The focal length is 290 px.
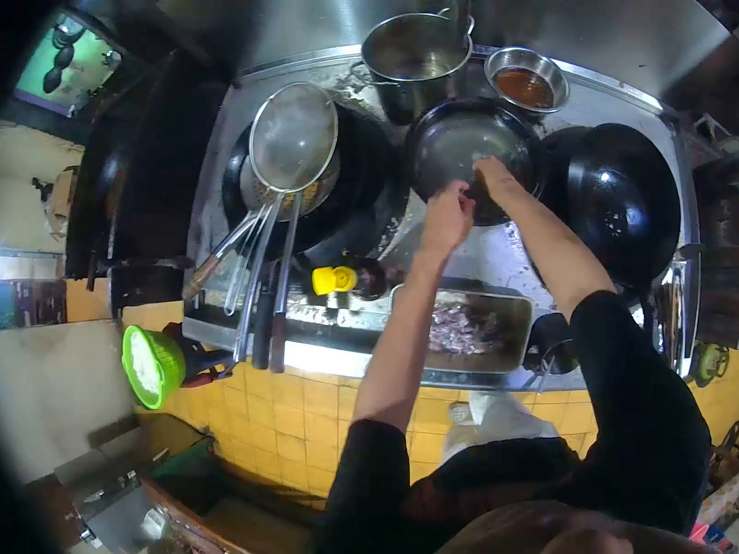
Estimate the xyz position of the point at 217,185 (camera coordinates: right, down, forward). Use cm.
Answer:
(-46.7, -27.1, 74.0)

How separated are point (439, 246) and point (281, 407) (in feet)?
4.759

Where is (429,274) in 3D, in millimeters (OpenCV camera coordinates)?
(78, -3, 371)

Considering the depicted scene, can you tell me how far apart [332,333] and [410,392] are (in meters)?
0.371

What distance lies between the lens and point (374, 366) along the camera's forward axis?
13.82 inches

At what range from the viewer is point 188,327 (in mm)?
719

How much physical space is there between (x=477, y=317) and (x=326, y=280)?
1.209 feet

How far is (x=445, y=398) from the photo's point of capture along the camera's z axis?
1.199 m

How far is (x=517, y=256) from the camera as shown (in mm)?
558

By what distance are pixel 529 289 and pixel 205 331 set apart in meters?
0.829

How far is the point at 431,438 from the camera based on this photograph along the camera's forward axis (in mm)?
1219

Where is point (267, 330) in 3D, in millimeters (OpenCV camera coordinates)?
(-204, 104, 532)

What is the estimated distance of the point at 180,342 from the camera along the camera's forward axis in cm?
101.9

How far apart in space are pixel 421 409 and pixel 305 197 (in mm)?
1114

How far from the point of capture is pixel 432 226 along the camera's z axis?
391mm

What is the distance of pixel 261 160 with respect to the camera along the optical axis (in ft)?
1.914

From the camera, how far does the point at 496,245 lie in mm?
571

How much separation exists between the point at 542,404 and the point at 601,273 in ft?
3.980
